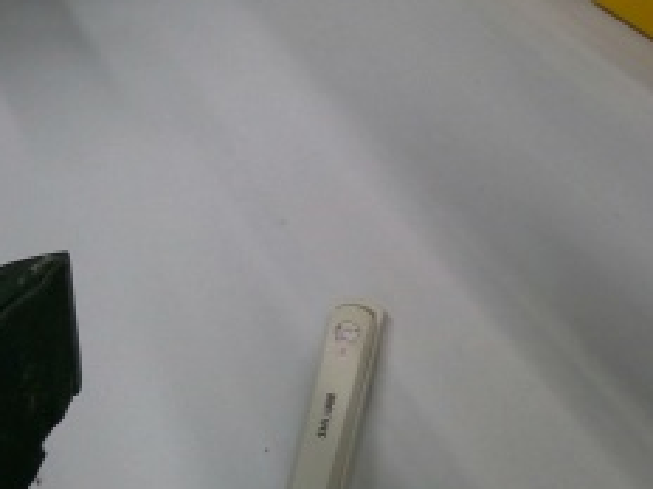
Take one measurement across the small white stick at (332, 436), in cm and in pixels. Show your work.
Real span ≈ 1.4 cm
Edges: (302, 429), (357, 442)
Span in the image = sqrt((357 - 302)^2 + (442 - 429)^2) = 57 px
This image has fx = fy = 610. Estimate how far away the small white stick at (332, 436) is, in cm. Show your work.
Depth = focal length * real span / span in the image = 610 * 1.4 / 57 = 15.0 cm
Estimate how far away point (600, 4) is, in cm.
24.4
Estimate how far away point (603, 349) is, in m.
0.163
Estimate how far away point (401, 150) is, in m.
0.212
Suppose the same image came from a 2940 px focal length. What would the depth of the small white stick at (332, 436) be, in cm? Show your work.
Depth = focal length * real span / span in the image = 2940 * 1.4 / 57 = 72.2 cm
